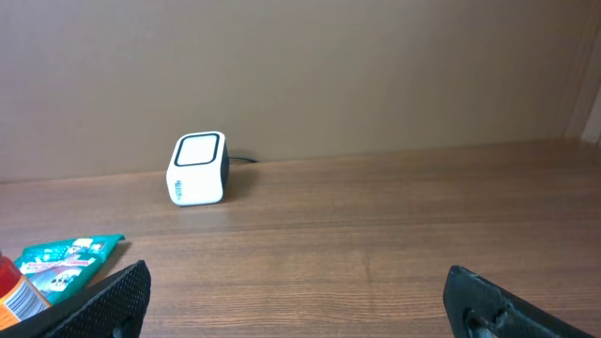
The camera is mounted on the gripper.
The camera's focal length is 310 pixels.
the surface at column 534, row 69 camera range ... 56 cm
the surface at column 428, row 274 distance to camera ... 33 cm
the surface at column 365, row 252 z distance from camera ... 37 cm
